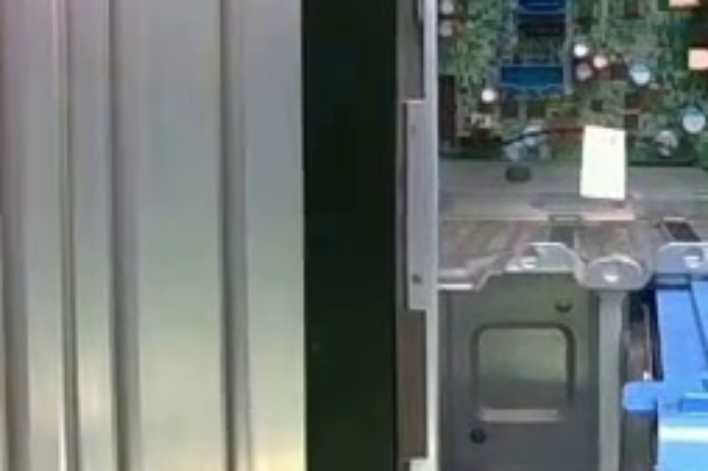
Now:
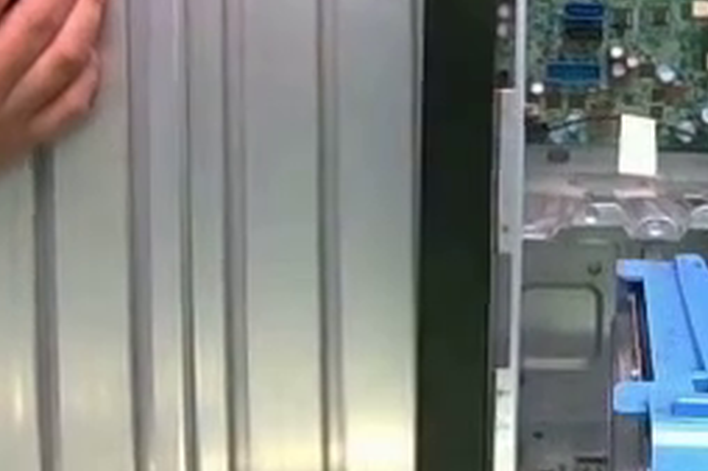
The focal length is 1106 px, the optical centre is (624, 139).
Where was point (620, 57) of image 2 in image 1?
[585, 56]
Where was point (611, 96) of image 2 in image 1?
[577, 102]
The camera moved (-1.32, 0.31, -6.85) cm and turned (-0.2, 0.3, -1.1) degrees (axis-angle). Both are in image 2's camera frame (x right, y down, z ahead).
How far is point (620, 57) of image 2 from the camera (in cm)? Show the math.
Match in image 1: (585, 56)
Lens distortion: small
Corrected for the turn = (585, 56) rotated by (0.2, -0.3, 1.1) degrees = (581, 51)
Disparity in x = 581 − 620 = -39 px
Pixels from centre = 581 − 624 = -43 px
Depth = (focal length × move right − pixels from centre × move ahead) ÷ disparity = (1106 × (-1.32) − (-43) × (-6.85)) ÷ (-39) = (-1459.92 − 294.55) ÷ (-39) = -1754.47 ÷ (-39) = 45.0 cm
